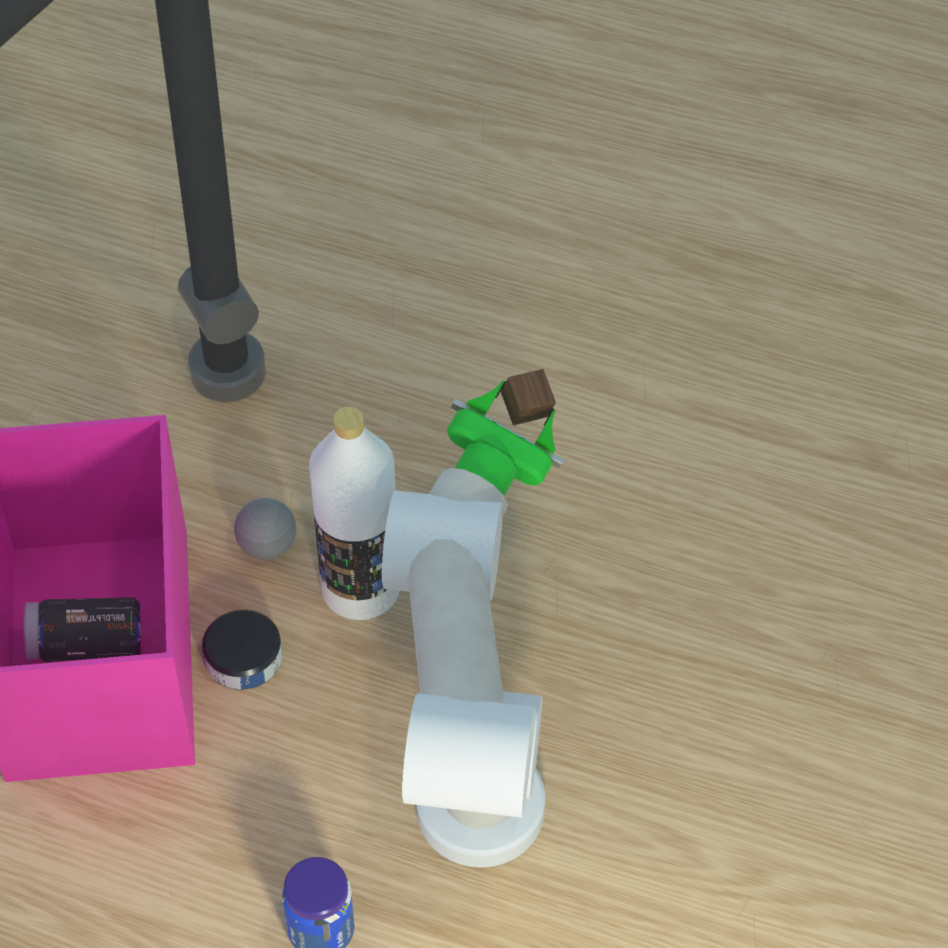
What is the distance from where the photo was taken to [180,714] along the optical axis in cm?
231.0

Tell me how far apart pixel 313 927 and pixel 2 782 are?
15.84 inches

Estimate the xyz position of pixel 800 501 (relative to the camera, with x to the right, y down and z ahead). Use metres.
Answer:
(0.374, 0.032, 2.598)

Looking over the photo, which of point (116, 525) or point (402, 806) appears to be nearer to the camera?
point (402, 806)

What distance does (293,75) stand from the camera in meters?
2.999

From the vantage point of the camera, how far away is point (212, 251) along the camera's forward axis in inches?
97.98

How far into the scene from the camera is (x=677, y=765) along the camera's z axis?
2.399 metres

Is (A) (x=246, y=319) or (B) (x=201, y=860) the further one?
(A) (x=246, y=319)

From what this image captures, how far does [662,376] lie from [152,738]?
77.0cm

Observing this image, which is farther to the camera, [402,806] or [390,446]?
[390,446]

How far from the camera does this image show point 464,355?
2.723 m

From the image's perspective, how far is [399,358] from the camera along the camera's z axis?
2.720 m

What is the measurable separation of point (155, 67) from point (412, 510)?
99.8 centimetres

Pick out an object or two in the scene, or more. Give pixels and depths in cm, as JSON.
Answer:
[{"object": "can", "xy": [242, 649], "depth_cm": 244.1}, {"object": "cube", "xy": [528, 396], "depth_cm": 237.2}]

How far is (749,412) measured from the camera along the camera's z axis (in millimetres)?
2673

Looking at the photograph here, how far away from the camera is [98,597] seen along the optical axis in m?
2.518

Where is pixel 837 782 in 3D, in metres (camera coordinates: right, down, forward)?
(0.383, 0.325, 2.388)

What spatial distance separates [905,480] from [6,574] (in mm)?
1025
